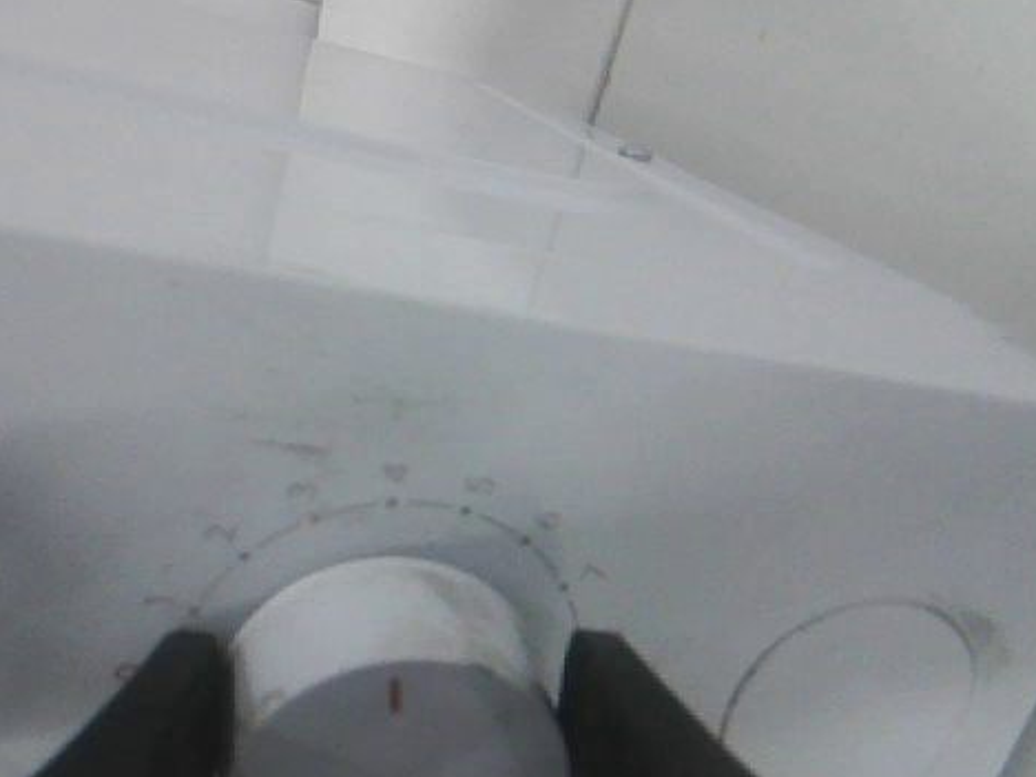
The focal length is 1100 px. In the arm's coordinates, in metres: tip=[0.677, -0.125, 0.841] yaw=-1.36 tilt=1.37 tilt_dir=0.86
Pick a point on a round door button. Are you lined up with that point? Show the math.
Round door button: pixel (848, 711)
Going straight down, the gripper lands at: (387, 725)
Error right in the picture: about 0.006 m
Error up in the picture: about 0.005 m
Picture right, in the arm's axes = (cos(yaw), sin(yaw)) = (cos(-1.36), sin(-1.36)) = (0.209, -0.978)
Picture up, in the arm's axes = (-sin(yaw), cos(yaw)) = (0.978, 0.209)
Move = error right * picture right + error up * picture up = 0.006 * (0.209, -0.978) + 0.005 * (0.978, 0.209) = (0.006, -0.005) m
Target = tip + move = (0.677, -0.125) + (0.006, -0.005) = (0.683, -0.130) m
Distance to move = sqrt(0.006^2 + (-0.005)^2) = 0.008 m
Lined up (within 0.02 m)? 0.008 < 0.02, so yes
